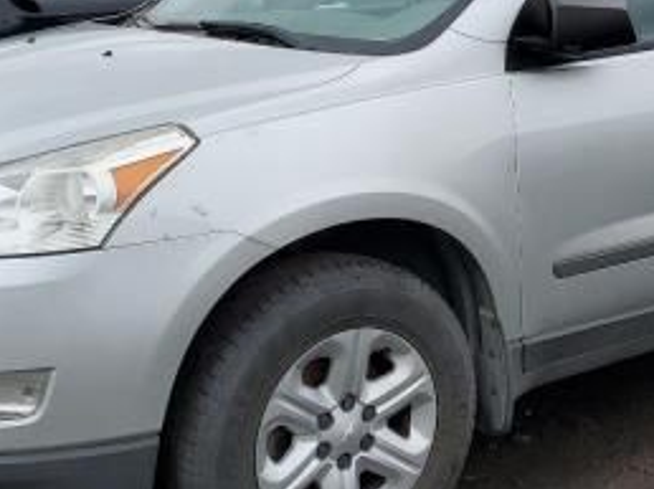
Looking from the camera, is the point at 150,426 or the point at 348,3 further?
the point at 348,3

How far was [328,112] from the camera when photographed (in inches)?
130

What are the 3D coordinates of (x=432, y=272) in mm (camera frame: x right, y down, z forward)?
(266, 70, 3647)

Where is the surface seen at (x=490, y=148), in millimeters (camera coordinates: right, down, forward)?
(398, -235, 3503)

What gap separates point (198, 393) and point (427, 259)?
0.78 metres

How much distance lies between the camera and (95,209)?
9.97ft

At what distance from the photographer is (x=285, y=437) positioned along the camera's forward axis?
331cm

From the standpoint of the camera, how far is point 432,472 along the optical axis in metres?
3.49

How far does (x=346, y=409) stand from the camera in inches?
132

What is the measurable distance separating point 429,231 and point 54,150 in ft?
3.07

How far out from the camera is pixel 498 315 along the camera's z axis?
3.61 meters

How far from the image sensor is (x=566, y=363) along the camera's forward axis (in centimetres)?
383

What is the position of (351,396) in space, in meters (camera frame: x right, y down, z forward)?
(0.06, 0.35, 3.34)

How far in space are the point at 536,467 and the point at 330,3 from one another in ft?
4.74

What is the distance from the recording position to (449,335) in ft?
11.3

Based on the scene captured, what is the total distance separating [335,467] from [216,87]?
0.92 meters

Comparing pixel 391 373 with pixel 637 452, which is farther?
pixel 637 452

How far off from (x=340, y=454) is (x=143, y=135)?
857mm

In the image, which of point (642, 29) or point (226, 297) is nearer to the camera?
point (226, 297)

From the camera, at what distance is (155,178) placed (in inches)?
121

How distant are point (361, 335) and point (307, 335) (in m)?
0.16
